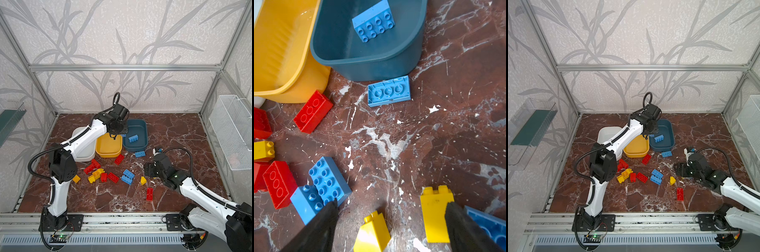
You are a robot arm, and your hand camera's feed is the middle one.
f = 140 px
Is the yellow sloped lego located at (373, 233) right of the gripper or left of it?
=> left
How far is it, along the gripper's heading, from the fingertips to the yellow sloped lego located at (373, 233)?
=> ~2.6 centimeters
